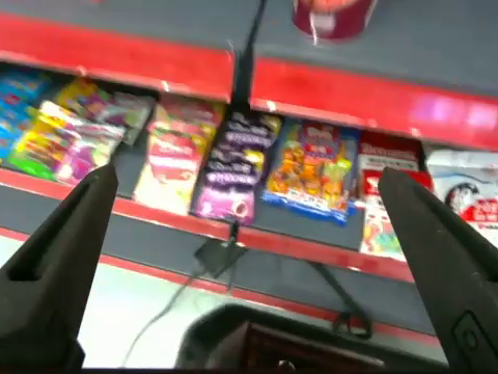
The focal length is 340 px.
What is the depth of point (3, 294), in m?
0.07
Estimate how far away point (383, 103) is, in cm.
27.2
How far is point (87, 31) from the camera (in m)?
0.30
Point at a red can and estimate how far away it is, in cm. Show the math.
Position in the image: (327, 19)
Endpoints: (293, 19), (367, 19)
Apparent size = 367 − 293 = 74 px
Actual size ≈ 5.9 cm
Depth = focal length × actual size / apparent size = 340 × 5.9 / 74 = 27.1 cm
